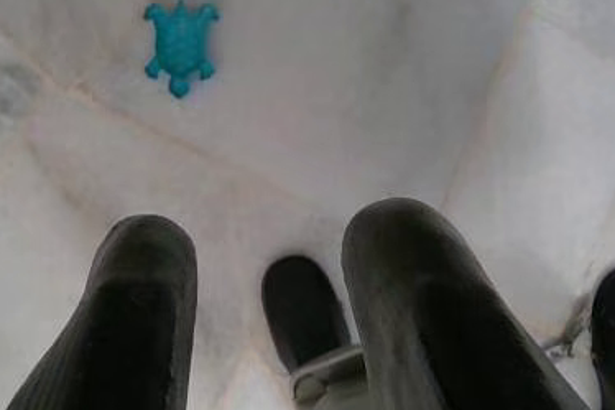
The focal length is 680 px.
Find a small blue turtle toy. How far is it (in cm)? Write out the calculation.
Pixel: (178, 43)
Opposite edges: (182, 0), (182, 97)
Size in the image = 97 - 0 = 97 px
True size ≈ 9.2 cm
Distance from the camera = focal length * true size / size in the image = 680 * 9.2 / 97 = 64.5 cm
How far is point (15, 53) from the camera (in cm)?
66.9
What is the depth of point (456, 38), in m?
0.64
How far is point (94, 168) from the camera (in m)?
0.66
